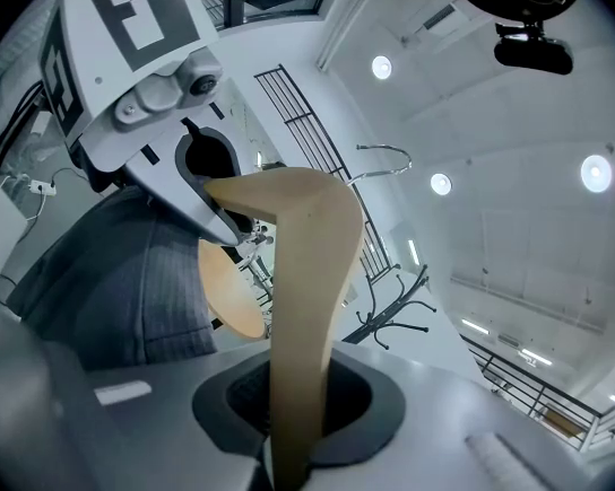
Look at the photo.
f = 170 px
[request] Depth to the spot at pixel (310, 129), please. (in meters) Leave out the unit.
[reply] 3.702
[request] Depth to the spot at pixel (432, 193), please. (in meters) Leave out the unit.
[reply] 3.753
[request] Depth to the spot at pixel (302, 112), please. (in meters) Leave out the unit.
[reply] 3.591
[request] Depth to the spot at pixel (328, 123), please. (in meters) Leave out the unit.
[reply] 3.697
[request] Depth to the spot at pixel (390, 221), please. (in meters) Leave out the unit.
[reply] 4.457
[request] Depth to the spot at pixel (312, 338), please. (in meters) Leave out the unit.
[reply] 0.069
